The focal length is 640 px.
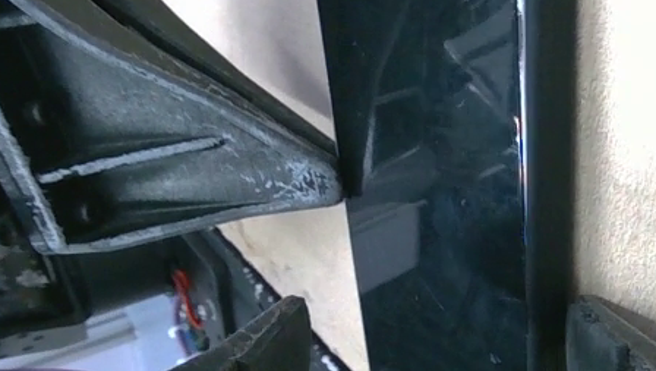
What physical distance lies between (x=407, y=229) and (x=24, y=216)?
104 mm

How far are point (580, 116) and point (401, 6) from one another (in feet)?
0.158

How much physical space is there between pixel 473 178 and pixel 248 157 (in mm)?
67

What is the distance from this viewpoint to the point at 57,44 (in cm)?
17.9

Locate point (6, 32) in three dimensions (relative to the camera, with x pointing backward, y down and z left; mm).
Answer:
(-178, -37, 78)

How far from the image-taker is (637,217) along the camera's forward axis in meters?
0.121

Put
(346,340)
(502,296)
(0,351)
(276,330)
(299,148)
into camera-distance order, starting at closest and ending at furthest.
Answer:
(276,330)
(502,296)
(299,148)
(346,340)
(0,351)

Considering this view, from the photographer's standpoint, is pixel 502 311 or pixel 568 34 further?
pixel 502 311

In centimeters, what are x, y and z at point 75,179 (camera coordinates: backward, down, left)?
(-19.3, -0.1, 6.9)

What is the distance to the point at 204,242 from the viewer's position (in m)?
0.408

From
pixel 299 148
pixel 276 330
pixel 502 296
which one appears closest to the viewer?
pixel 276 330

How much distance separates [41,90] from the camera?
0.608ft

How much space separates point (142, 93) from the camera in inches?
7.06

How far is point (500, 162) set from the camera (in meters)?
0.133

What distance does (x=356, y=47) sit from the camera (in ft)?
0.549

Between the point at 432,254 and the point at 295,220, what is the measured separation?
12.8cm

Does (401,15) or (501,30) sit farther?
(401,15)

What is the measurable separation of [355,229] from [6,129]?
9.2 cm

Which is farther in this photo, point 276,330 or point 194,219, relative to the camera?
point 194,219

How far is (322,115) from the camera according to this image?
0.234m

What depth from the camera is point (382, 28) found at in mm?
156

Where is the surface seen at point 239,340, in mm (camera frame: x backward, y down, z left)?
(-112, 27, 15)

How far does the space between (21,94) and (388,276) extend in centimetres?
10.6
